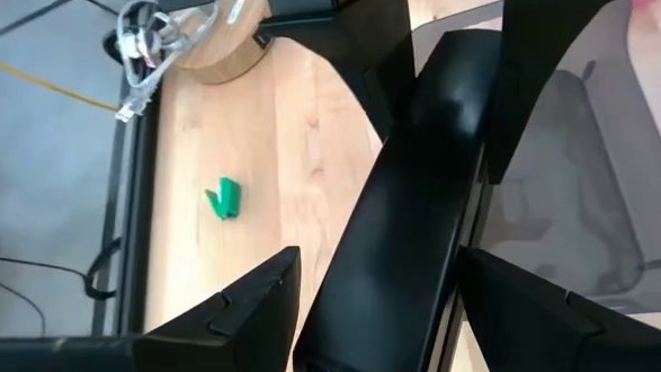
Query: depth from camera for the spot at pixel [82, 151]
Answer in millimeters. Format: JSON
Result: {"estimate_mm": 1872}
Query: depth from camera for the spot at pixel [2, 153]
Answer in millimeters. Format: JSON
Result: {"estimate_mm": 2185}
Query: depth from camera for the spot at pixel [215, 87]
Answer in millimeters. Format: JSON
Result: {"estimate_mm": 424}
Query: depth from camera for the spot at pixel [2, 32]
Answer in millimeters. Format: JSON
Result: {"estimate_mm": 2758}
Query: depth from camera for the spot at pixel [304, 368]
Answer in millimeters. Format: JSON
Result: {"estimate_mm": 83}
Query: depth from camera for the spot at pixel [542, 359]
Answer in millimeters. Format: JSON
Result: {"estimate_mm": 66}
